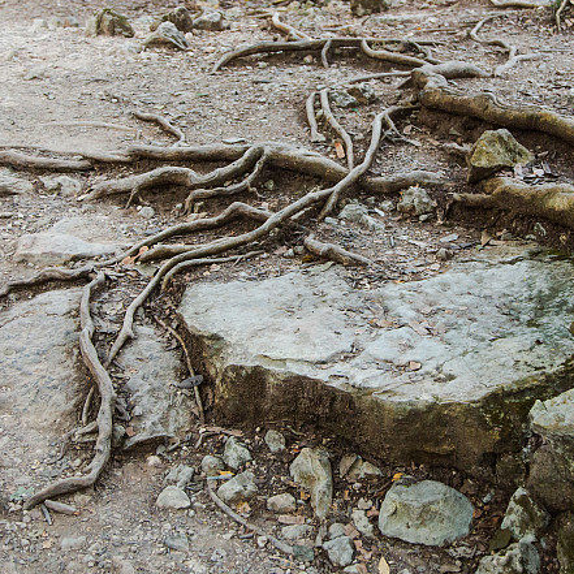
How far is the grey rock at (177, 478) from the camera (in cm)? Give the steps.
Edge pixels: (165, 476), (193, 476)
Real size ≈ 12.0 cm
Apparent size = 193 - 165 = 28 px
Focal length ≈ 780 px
Depth = focal length · real size / apparent size = 780 · 12.0 / 28 = 334.3 cm
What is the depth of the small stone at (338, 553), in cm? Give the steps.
Edge pixels: (322, 548), (353, 548)
Real size ≈ 12.2 cm
Apparent size = 353 - 322 = 31 px
Depth = focal length · real size / apparent size = 780 · 12.2 / 31 = 307.0 cm
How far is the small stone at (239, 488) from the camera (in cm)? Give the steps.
Edge pixels: (218, 496), (254, 480)
Real size ≈ 16.9 cm
Apparent size = √((254 - 218)² + (496 - 480)²) = 39 px
Depth = focal length · real size / apparent size = 780 · 16.9 / 39 = 338.0 cm
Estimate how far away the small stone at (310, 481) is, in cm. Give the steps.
Edge pixels: (295, 457), (329, 512)
Real size ≈ 27.9 cm
Apparent size = √((329 - 295)² + (512 - 457)²) = 65 px
Depth = focal length · real size / apparent size = 780 · 27.9 / 65 = 334.8 cm
